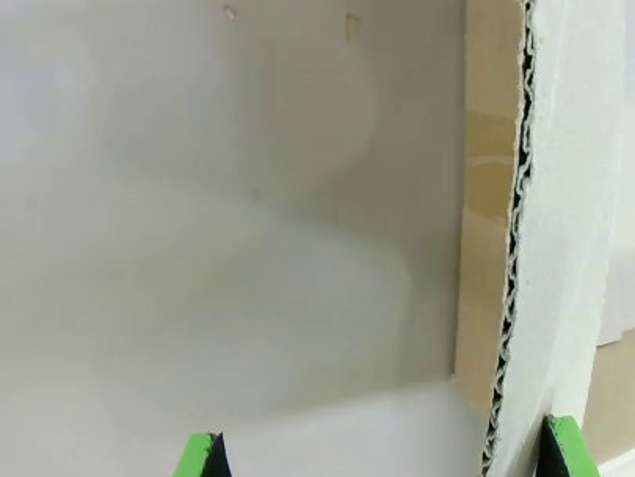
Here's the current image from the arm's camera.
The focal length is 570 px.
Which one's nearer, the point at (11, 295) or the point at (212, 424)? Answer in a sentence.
The point at (11, 295) and the point at (212, 424) differ in depth, and the closer of them is the point at (11, 295).
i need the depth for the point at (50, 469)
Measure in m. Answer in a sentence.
By my estimate, the point at (50, 469) is 0.253 m from the camera.
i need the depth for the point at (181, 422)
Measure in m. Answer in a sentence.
The point at (181, 422) sits 0.271 m from the camera.
